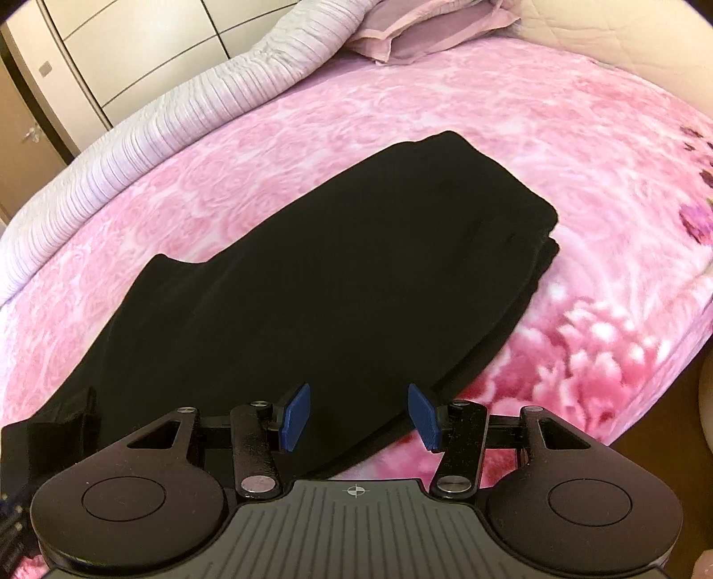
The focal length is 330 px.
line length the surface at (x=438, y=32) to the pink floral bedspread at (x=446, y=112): 41.8 centimeters
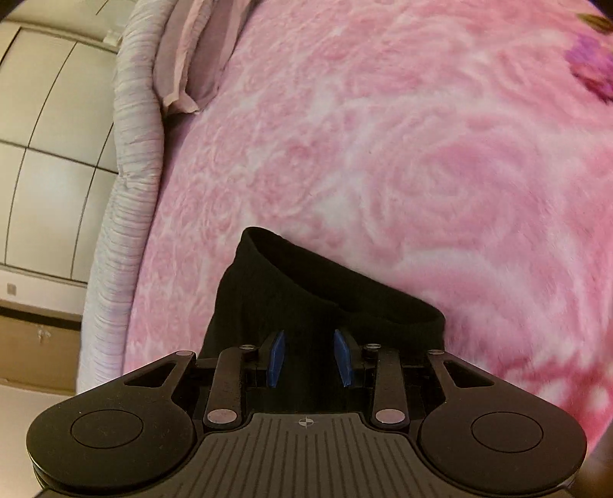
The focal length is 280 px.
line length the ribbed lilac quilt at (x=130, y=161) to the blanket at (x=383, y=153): 65.7 centimeters
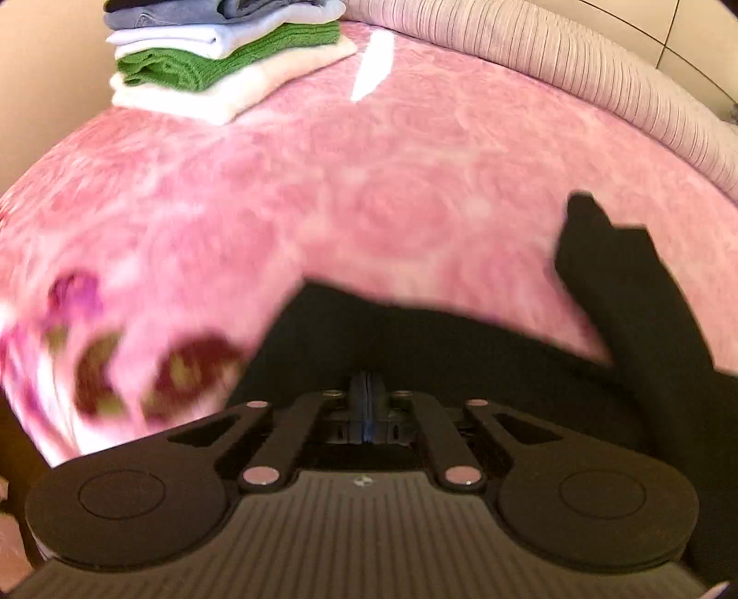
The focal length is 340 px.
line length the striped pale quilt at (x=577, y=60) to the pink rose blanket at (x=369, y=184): 51.4 centimeters
